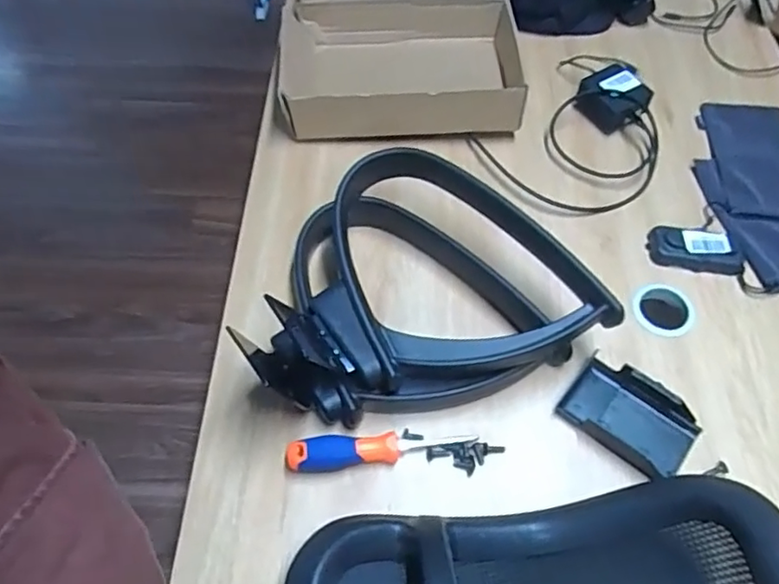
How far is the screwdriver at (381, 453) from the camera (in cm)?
59.0
